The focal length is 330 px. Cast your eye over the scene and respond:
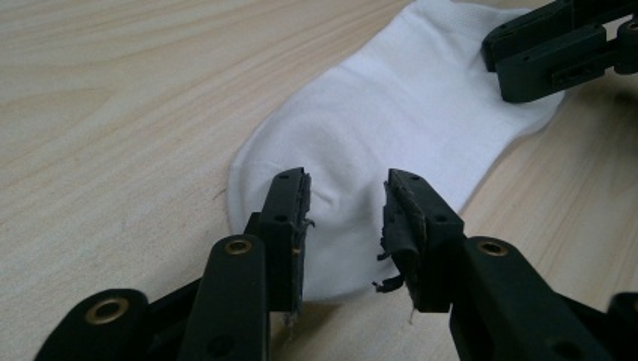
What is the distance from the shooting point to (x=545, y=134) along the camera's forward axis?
17.5 cm

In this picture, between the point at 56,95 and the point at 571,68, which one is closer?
the point at 56,95

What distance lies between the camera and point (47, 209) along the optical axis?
9.8 cm

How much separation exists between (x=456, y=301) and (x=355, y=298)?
0.04 metres

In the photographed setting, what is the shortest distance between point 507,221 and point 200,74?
0.14 meters

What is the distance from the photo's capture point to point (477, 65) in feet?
0.57

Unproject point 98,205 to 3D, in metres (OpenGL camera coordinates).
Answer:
(-0.070, -0.008, -0.103)

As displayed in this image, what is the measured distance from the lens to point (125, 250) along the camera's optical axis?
9.8 centimetres

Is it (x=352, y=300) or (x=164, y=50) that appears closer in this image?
(x=352, y=300)

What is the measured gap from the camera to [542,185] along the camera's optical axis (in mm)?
155

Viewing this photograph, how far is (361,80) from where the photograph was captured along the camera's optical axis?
0.15 meters

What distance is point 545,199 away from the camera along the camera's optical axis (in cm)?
15.2

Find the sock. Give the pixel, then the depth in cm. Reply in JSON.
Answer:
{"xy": [399, 113], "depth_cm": 14.3}

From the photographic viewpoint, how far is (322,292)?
9.5 centimetres

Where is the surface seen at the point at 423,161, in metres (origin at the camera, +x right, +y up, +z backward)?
(0.042, 0.008, -0.130)

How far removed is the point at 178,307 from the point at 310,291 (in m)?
0.04
